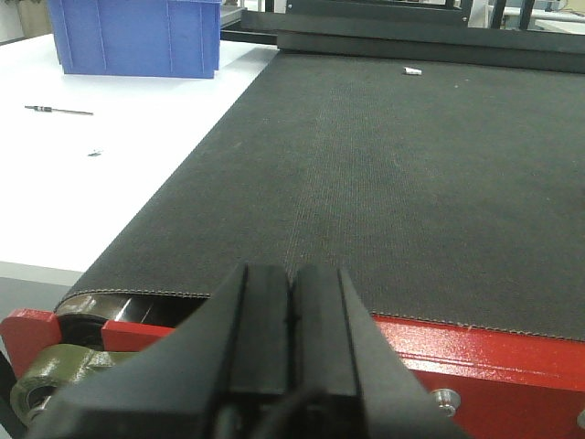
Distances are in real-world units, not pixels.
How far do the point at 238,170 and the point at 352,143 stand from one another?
16.0cm

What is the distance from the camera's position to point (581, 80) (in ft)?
3.01

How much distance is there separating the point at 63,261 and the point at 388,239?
264mm

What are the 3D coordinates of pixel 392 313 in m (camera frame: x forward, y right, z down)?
(0.286, 0.070, 0.072)

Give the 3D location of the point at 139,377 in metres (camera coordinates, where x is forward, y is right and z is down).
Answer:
(0.068, -0.021, 0.026)

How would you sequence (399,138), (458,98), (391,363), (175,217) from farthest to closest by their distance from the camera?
(458,98) > (399,138) > (175,217) > (391,363)

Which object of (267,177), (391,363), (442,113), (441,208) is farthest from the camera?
(442,113)

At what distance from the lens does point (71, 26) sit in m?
0.87

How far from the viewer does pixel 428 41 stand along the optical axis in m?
1.00

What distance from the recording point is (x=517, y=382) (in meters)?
0.25

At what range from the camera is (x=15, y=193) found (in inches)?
18.55

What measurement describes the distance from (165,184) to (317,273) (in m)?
0.35

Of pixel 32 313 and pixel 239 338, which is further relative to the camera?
pixel 32 313

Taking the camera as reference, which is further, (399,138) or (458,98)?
(458,98)

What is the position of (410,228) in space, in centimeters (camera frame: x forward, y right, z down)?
(37.9, 10.8, 2.4)

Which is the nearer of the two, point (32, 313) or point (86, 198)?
point (32, 313)

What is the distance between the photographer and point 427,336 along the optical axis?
0.27 m

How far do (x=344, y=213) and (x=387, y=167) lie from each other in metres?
0.12

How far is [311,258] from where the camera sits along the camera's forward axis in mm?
333

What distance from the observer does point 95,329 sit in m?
0.28

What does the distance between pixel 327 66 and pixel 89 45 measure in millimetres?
475

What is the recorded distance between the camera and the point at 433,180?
1.526ft

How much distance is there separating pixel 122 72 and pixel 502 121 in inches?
27.84
